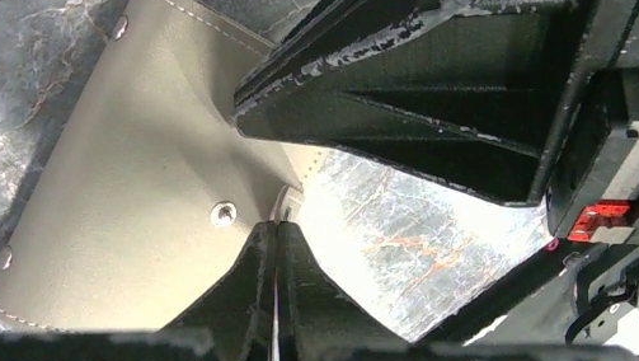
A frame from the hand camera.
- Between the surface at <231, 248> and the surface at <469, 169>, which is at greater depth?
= surface at <231, 248>
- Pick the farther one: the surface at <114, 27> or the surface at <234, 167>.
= surface at <234, 167>
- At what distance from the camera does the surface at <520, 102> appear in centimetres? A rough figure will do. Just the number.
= 12
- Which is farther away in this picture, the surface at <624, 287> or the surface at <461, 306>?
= surface at <624, 287>
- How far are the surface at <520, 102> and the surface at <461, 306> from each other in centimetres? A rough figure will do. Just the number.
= 20
